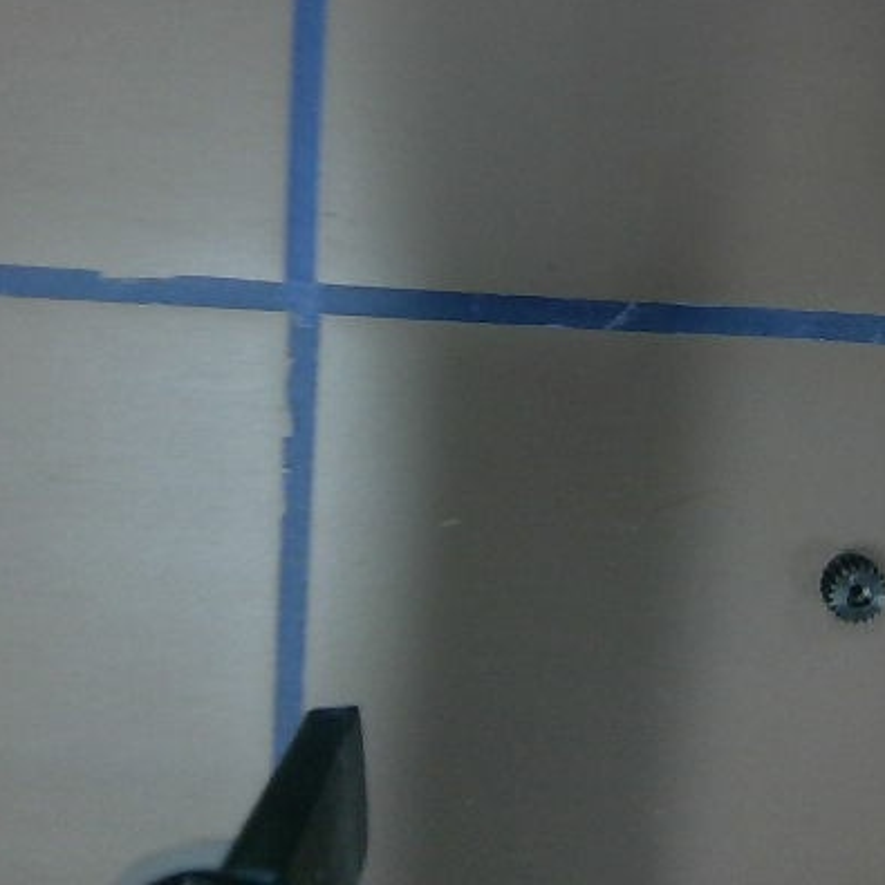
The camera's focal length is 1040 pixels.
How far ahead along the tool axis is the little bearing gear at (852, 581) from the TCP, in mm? 199 mm
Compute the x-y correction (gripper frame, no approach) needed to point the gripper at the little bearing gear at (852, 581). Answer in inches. right: 3.0 in / down: 1.8 in
